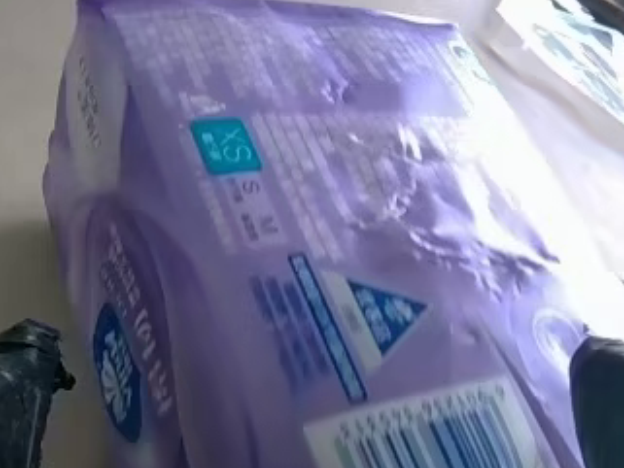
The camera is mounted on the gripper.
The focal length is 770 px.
Estimate the distance between the camera and the surface at (483, 32). (in cm)
Answer:
35.9 cm
Which is closest to the camera between the surface at (137, 136) and the surface at (537, 20)?
Answer:
the surface at (137, 136)
Range to the surface at (556, 127) in cm?
Answer:
33.5 cm
Give the 3D distance separating the surface at (137, 136) and the surface at (537, 20). (in cm)
Answer:
30.3 cm
Which of the surface at (102, 292) or the surface at (531, 14) is the shorter distance from the camera?
Answer:
the surface at (102, 292)
Can you measure the surface at (556, 127) to the surface at (483, 32) in cm?
Answer:
5.7 cm
How far off is the surface at (168, 222) from whoever took this picture in cm?
Answer:
11.7 cm
Give me the direct distance from the surface at (168, 222) to the surface at (531, 14). (in cm)
Answer:
31.3 cm
